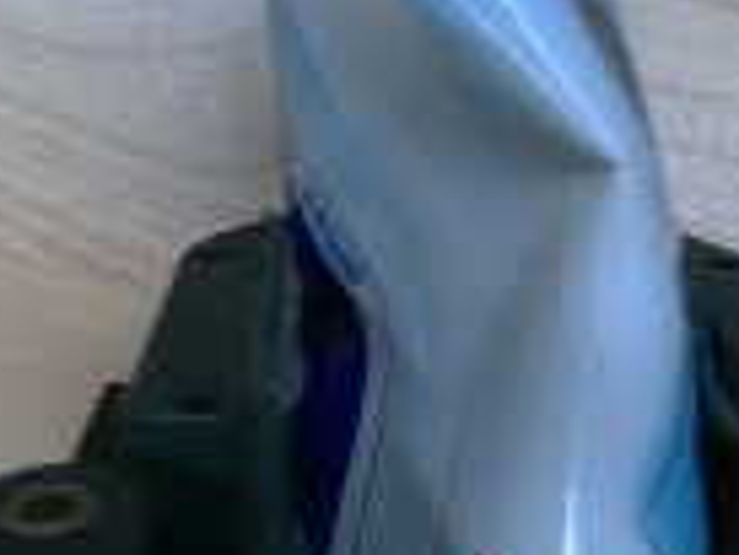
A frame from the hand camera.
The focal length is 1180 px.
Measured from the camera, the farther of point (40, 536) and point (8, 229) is point (8, 229).
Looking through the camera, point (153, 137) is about 11.5 centimetres away.
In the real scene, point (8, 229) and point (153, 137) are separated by 1.7 centimetres, point to point.
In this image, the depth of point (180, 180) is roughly 11.4 centimetres.
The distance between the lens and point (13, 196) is 11.3 centimetres.
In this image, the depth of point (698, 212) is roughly 11.7 centimetres.
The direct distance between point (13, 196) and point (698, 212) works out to 6.7 centimetres.
